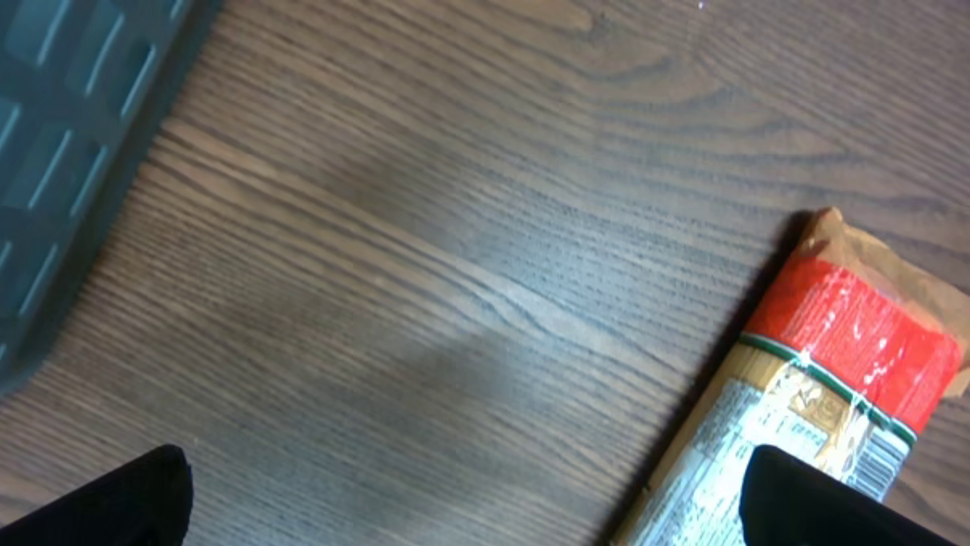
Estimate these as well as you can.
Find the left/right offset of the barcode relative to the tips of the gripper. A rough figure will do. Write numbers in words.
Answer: right by seventeen centimetres
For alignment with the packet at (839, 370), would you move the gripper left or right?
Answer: right
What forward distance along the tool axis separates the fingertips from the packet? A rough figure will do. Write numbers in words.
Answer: ten centimetres
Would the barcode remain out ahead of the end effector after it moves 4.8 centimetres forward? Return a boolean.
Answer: true
